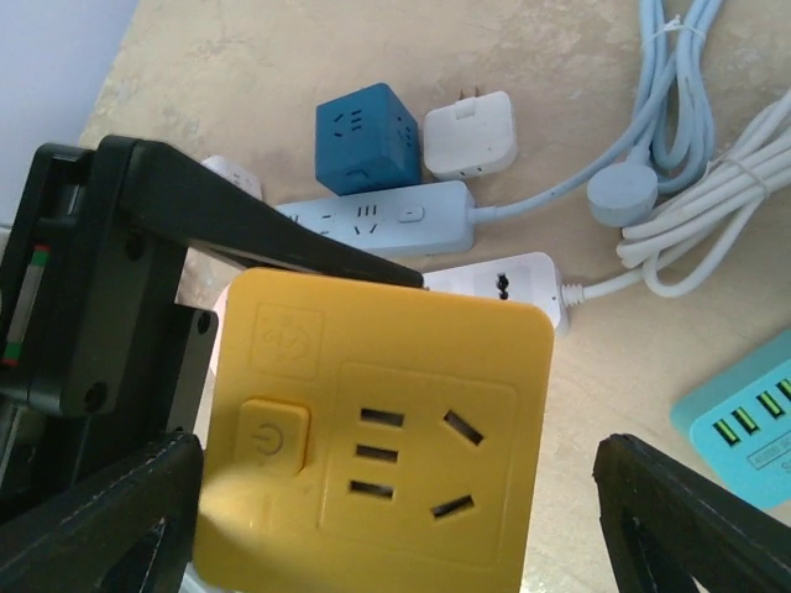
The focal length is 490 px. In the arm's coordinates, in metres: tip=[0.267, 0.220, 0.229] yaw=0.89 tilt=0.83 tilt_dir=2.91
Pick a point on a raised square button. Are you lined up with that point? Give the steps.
Raised square button: pixel (274, 435)
Going straight down, the gripper lands at: (398, 462)
Gap right in the picture ≈ -0.014 m
Gap up in the picture ≈ 0.005 m
Picture right, in the arm's axes = (cos(yaw), sin(yaw)) = (cos(0.89), sin(0.89)) = (0.629, 0.777)
Picture up, in the arm's axes = (-sin(yaw), cos(yaw)) = (-0.777, 0.629)
Move = gap right * picture right + gap up * picture up = -0.014 * (0.629, 0.777) + 0.005 * (-0.777, 0.629) = (-0.013, -0.008) m
Target = tip + move = (0.267, 0.220) + (-0.013, -0.008) = (0.254, 0.212) m
Distance to move = sqrt((-0.013)^2 + (-0.008)^2) = 0.015 m
Lined up (within 0.02 m)? 0.015 < 0.02, so yes
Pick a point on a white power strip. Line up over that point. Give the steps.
White power strip: pixel (501, 278)
Going straight down, the gripper lands at: (398, 462)
Gap right in the picture ≈ -0.022 m, ignoring height (the point only appears right of the landing spot because of the viewpoint)
Gap up in the picture ≈ 0.095 m
Picture right, in the arm's axes = (cos(yaw), sin(yaw)) = (cos(0.89), sin(0.89)) = (0.629, 0.777)
Picture up, in the arm's axes = (-sin(yaw), cos(yaw)) = (-0.777, 0.629)
Move = gap right * picture right + gap up * picture up = -0.022 * (0.629, 0.777) + 0.095 * (-0.777, 0.629) = (-0.088, 0.043) m
Target = tip + move = (0.267, 0.220) + (-0.088, 0.043) = (0.179, 0.263) m
Distance to move = sqrt((-0.088)^2 + 0.043^2) = 0.098 m
Already lined up (within 0.02 m)? 0.098 >= 0.02, so no
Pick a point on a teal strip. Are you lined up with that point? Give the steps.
Teal strip: pixel (742, 426)
Going straight down, the gripper lands at: (398, 462)
Gap right in the picture ≈ 0.086 m
Gap up in the picture ≈ 0.009 m
Picture right, in the arm's axes = (cos(yaw), sin(yaw)) = (cos(0.89), sin(0.89)) = (0.629, 0.777)
Picture up, in the arm's axes = (-sin(yaw), cos(yaw)) = (-0.777, 0.629)
Move = gap right * picture right + gap up * picture up = 0.086 * (0.629, 0.777) + 0.009 * (-0.777, 0.629) = (0.047, 0.072) m
Target = tip + move = (0.267, 0.220) + (0.047, 0.072) = (0.314, 0.292) m
Distance to move = sqrt(0.047^2 + 0.072^2) = 0.086 m
Lined up (within 0.02 m)? 0.086 >= 0.02, so no
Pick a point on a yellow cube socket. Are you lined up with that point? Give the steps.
Yellow cube socket: pixel (408, 409)
Going straight down, the gripper lands at: (398, 462)
Gap right in the picture ≈ 0.008 m
Gap up in the picture ≈ 0.011 m
Picture right, in the arm's axes = (cos(yaw), sin(yaw)) = (cos(0.89), sin(0.89)) = (0.629, 0.777)
Picture up, in the arm's axes = (-sin(yaw), cos(yaw)) = (-0.777, 0.629)
Move = gap right * picture right + gap up * picture up = 0.008 * (0.629, 0.777) + 0.011 * (-0.777, 0.629) = (-0.004, 0.013) m
Target = tip + move = (0.267, 0.220) + (-0.004, 0.013) = (0.263, 0.233) m
Distance to move = sqrt((-0.004)^2 + 0.013^2) = 0.014 m
Lined up (within 0.02 m)? 0.014 < 0.02, so yes
